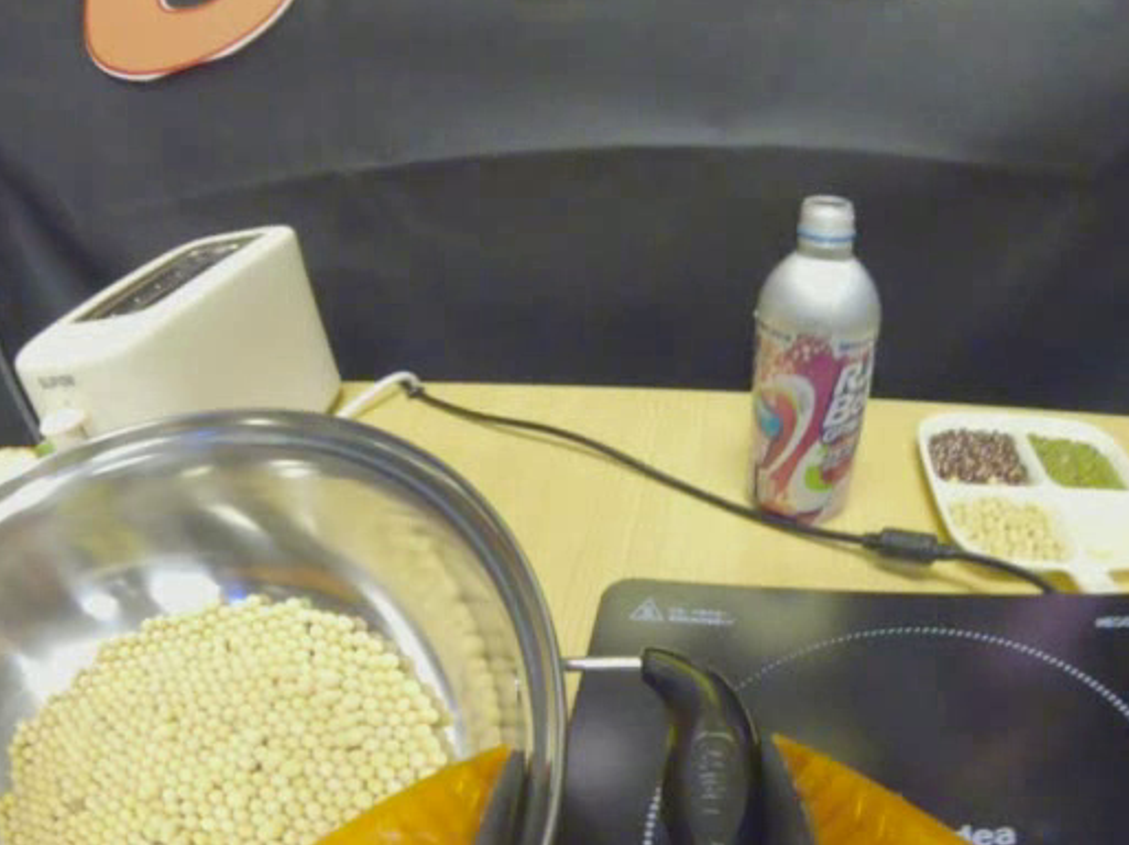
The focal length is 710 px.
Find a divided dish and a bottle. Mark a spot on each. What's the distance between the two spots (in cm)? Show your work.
Divided dish: pixel (1046, 467), depth ≈ 41.5 cm
Bottle: pixel (813, 364), depth ≈ 34.4 cm
Gap in the image plane ≈ 19.6 cm
Depth gap = 41.5 - 34.4 = 7.1 cm
Straight-line distance = √(gap in the image plane² + depth gap²) = √(19.6² + 7.1²) = 20.8 cm
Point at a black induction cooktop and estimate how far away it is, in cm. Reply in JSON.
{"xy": [973, 727], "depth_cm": 22.5}
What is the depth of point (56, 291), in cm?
61.6
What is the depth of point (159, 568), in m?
0.230
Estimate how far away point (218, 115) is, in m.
0.501
